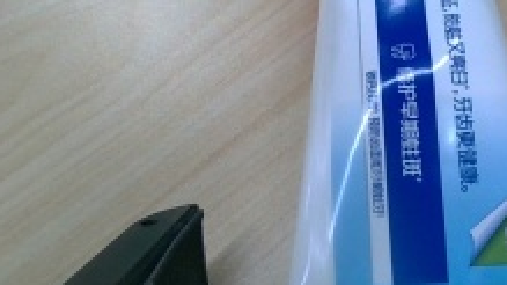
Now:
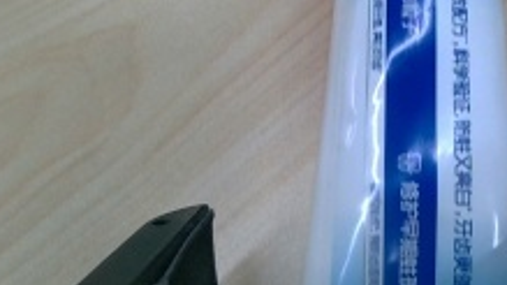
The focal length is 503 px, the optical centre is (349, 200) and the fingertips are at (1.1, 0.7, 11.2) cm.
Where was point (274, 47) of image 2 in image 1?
[268, 6]
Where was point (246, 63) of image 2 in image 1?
[242, 19]
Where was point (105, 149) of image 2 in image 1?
[104, 93]
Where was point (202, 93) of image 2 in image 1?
[200, 44]
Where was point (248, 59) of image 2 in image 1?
[244, 15]
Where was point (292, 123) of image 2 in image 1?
[288, 64]
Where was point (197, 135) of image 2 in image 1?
[196, 77]
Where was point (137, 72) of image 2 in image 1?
[138, 31]
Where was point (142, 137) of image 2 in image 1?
[141, 81]
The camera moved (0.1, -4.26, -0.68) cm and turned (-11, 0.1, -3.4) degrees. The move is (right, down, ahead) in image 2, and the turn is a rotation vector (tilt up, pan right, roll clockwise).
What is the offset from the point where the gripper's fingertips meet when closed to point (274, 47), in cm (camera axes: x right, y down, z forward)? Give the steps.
In image 1: (268, 6)
Lens distortion: small
Corrected for the turn = (268, 6) rotated by (11, -0.1, 3.4) degrees = (275, -121)
Disparity in y = -121 - 47 = -168 px
Pixels from centre = -121 - 200 = -321 px
Depth = (focal length * move down - pixels from centre * move ahead) / disparity = (503 * (-4.26) - (-321) * (-0.68)) / (-168) = (-2142.78 - 218.28) / (-168) = -2361.06 / (-168) = 14.1 cm
Right of the camera = (x - centre x) * depth / focal length = (274 - 349) * 14.1 / 503 = -2.1 cm
Down from the camera = (y - centre y) * depth / focal length = (47 - 200) * 14.1 / 503 = -4.3 cm
Offset = (right, down, depth) - fingertips = (-2.1, -4.3, 14.1) - (1.1, 0.7, 11.2) = (-3.2, -5.0, 2.9) cm
If I closed now, would that point be between the fingertips? no
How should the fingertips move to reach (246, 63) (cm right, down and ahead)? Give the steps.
In image 1: (242, 19)
Lens distortion: small
Corrected for the turn = (242, 19) rotated by (11, -0.1, 3.4) degrees = (246, -107)
Disparity in y = -107 - 63 = -170 px
Pixels from centre = -107 - 200 = -307 px
Depth = (focal length * move down - pixels from centre * move ahead) / disparity = (503 * (-4.26) - (-307) * (-0.68)) / (-170) = (-2142.78 - 208.76) / (-170) = -2351.54 / (-170) = 13.8 cm
Right of the camera = (x - centre x) * depth / focal length = (246 - 349) * 13.8 / 503 = -2.8 cm
Down from the camera = (y - centre y) * depth / focal length = (63 - 200) * 13.8 / 503 = -3.8 cm
Offset = (right, down, depth) - fingertips = (-2.8, -3.8, 13.8) - (1.1, 0.7, 11.2) = (-3.9, -4.5, 2.6) cm
If I closed now, would that point be between the fingertips? no
